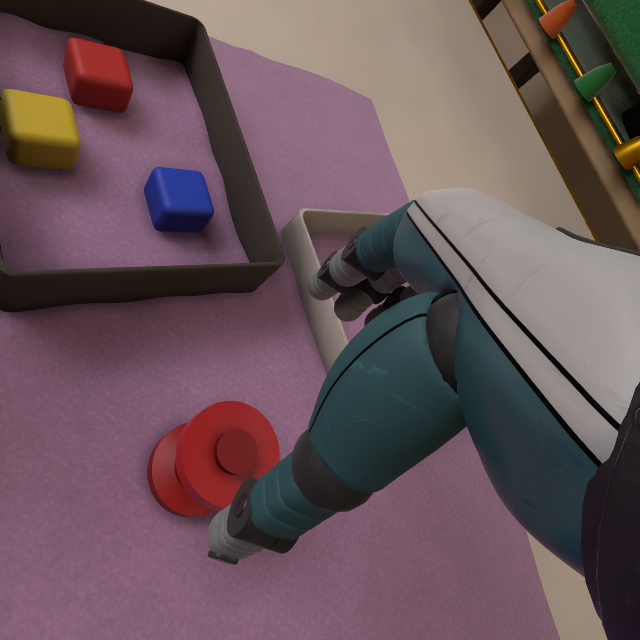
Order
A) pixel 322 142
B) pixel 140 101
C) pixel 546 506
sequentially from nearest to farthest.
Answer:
pixel 546 506
pixel 140 101
pixel 322 142

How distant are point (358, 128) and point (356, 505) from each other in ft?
1.457

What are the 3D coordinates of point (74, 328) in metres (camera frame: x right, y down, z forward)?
(-0.126, 0.004, 0.237)

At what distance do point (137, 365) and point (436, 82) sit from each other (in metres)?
0.594

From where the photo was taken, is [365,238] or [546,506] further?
[365,238]

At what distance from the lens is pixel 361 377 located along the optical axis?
0.309 ft

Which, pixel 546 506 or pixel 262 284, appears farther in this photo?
pixel 262 284

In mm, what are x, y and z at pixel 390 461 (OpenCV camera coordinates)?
(15, 30, 97)

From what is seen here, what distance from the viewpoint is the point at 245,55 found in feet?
1.363

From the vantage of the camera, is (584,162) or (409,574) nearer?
(409,574)

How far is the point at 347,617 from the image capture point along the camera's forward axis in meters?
0.266

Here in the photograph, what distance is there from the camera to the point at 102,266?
0.258 m

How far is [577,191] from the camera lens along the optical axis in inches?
56.33

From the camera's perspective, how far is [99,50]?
28.5cm

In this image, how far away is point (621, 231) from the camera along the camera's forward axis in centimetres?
135.2

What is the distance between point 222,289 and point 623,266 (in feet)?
0.800

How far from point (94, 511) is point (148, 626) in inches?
2.26

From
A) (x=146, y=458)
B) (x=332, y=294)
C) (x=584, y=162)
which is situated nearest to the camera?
(x=332, y=294)

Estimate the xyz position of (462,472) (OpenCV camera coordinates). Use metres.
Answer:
(0.114, 0.122, 0.367)

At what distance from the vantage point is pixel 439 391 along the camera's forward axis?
87 mm

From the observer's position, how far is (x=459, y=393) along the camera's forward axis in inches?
3.21

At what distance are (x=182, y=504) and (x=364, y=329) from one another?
0.176 m

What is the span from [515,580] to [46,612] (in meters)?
0.320
